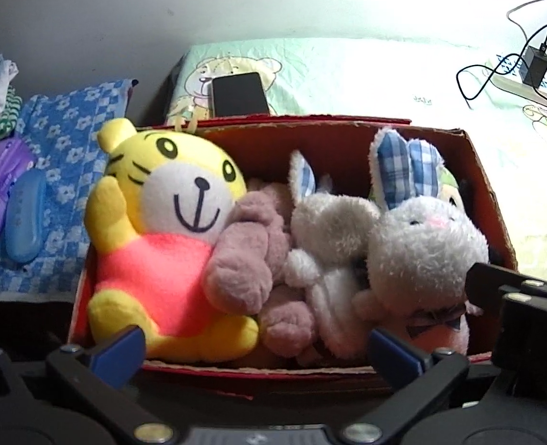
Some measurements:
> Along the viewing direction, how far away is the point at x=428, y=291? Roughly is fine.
It's roughly 17 centimeters from the lens.
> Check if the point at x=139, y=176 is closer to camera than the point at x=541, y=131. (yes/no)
yes
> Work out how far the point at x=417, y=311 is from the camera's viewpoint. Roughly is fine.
19 centimeters from the camera.
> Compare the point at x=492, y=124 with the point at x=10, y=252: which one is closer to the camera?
The point at x=10, y=252.
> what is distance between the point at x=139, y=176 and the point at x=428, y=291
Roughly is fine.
Roughly 18 centimeters in a straight line.
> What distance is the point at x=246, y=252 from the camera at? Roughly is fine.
Around 21 centimeters.
